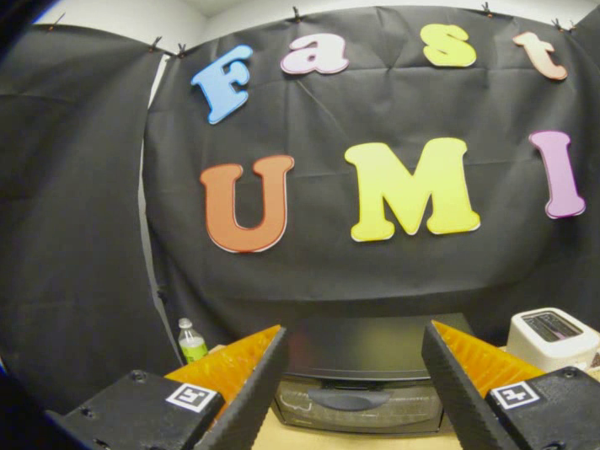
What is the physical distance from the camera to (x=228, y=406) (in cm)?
7.2

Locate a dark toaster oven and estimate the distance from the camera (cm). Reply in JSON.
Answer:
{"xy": [361, 373], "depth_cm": 30.5}

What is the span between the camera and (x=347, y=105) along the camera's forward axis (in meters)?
0.76

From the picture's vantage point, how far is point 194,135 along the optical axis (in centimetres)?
91.0

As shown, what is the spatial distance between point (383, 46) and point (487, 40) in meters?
0.43

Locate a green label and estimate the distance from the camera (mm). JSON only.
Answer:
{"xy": [191, 341], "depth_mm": 510}

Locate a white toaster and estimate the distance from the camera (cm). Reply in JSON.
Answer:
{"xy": [551, 335], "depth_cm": 27.8}

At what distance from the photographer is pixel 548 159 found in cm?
52.4

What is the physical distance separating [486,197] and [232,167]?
75.0 cm

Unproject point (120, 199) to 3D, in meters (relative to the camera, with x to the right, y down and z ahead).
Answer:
(-0.611, -0.097, 0.775)

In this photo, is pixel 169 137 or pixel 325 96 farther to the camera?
pixel 169 137

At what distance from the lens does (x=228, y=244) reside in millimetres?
795

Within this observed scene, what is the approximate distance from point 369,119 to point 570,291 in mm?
863

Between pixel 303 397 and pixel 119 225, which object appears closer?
pixel 303 397

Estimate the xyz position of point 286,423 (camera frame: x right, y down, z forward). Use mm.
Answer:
(-49, 403, 370)

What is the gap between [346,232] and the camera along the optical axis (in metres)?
0.71

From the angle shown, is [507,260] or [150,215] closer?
[507,260]

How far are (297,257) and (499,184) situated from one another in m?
0.60

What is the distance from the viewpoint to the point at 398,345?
367 mm

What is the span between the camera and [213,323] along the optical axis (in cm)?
80.9
